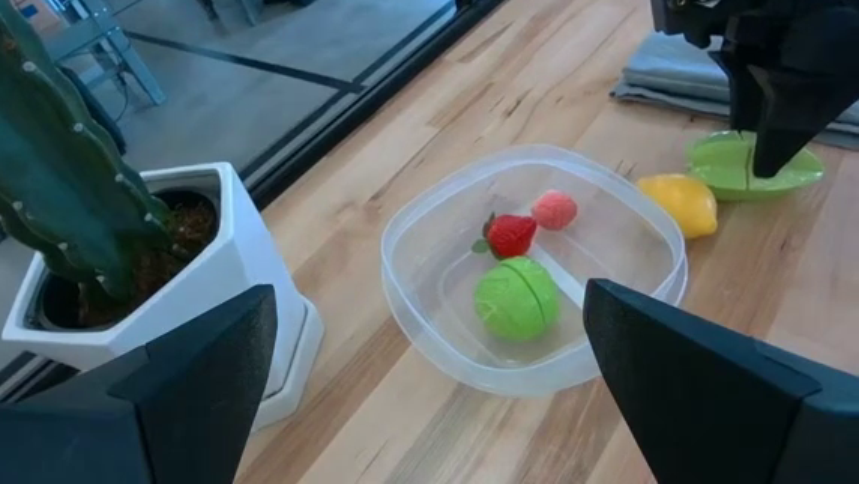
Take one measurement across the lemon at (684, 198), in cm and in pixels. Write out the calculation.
Real size ≈ 5.0 cm
Endpoints: (661, 174), (715, 231)
Size in the image = sqrt((715 - 661)^2 + (231 - 174)^2) = 79 px
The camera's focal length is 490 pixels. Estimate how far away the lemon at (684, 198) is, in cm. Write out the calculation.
Distance = focal length * real size / size in the image = 490 * 5.0 / 79 = 31.0 cm
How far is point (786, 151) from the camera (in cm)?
30.1
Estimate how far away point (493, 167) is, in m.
0.38
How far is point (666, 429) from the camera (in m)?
0.08
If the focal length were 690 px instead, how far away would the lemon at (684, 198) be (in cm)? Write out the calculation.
Distance = focal length * real size / size in the image = 690 * 5.0 / 79 = 43.7 cm
